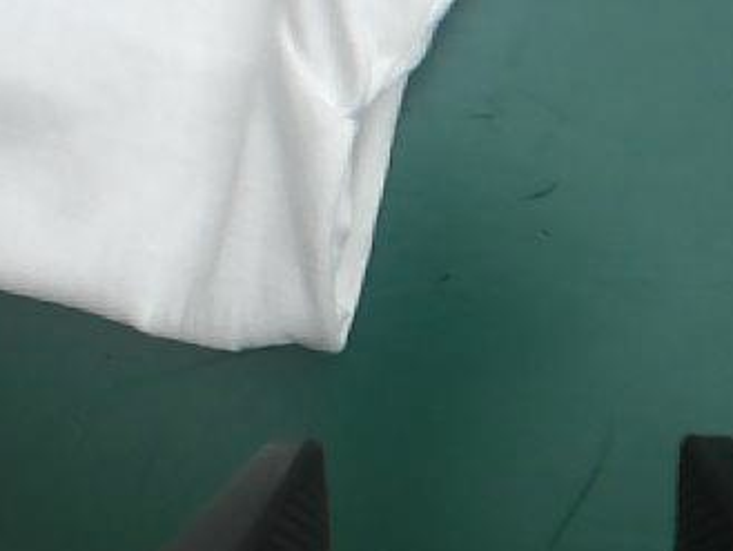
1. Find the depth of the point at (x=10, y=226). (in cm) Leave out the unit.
26.1
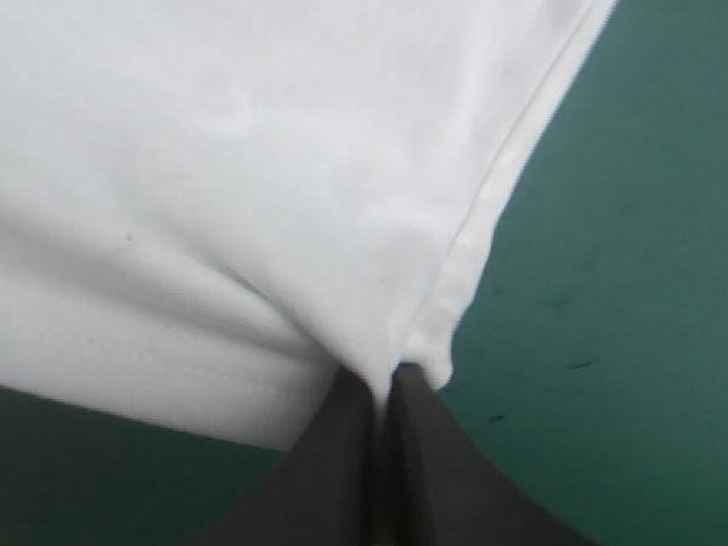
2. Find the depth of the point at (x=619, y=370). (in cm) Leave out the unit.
20.3
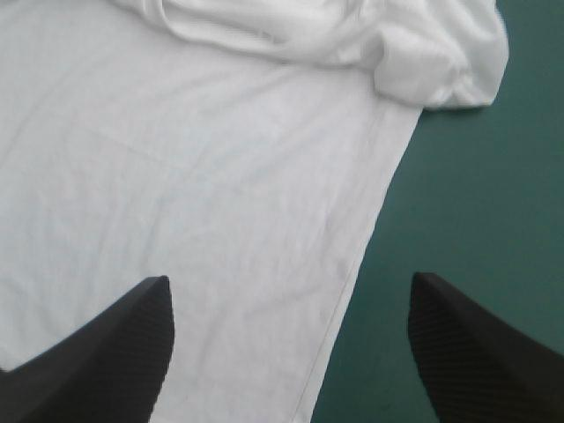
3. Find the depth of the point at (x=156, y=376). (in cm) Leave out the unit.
10.9
